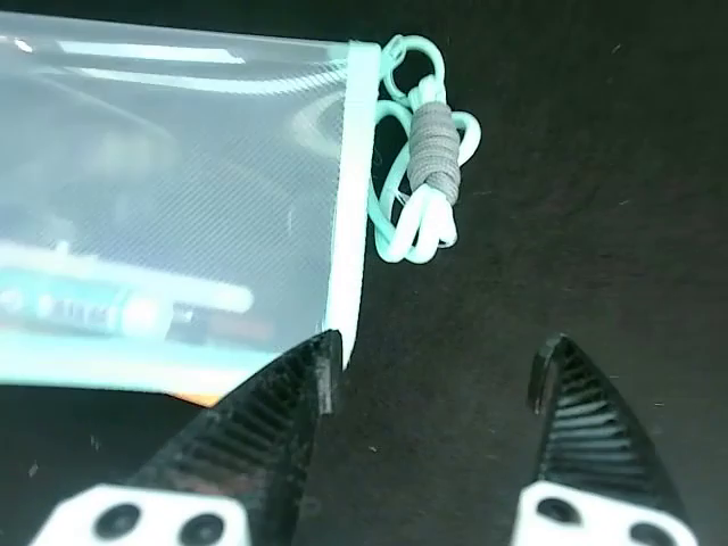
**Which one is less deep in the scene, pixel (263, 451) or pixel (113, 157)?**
Pixel (263, 451) sits closer.

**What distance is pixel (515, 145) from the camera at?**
Roughly 19.7 centimeters.

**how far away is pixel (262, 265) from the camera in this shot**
Estimated at 20.9 centimeters.

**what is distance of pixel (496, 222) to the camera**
Roughly 20.6 centimeters from the viewpoint.

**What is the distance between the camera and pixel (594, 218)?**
It's 20.5 centimeters away.

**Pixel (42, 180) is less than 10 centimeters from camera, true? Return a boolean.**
False

